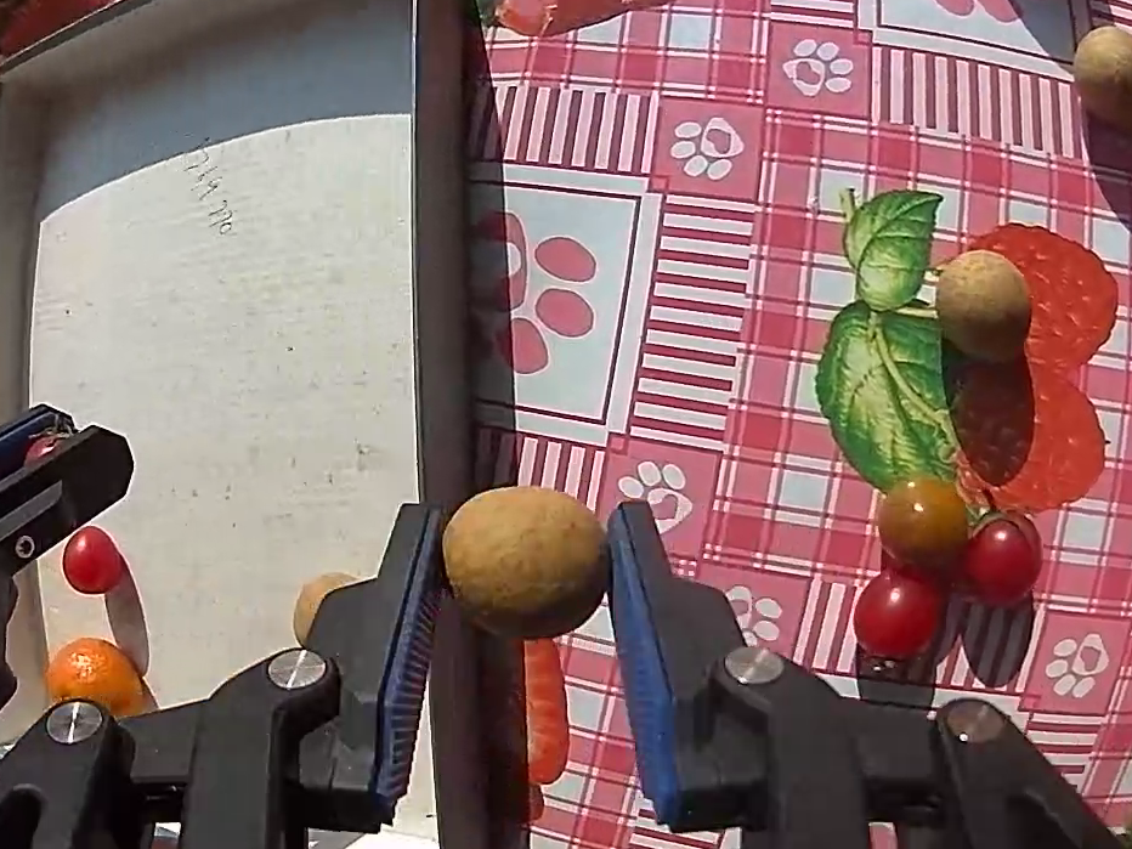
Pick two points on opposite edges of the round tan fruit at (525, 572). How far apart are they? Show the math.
Actual size ≈ 2.4 cm
Endpoints: (525, 487), (525, 638)
Size in pixels = 638 − 487 = 151 px
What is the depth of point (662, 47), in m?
0.20
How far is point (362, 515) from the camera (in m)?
0.21
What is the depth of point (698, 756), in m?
0.07
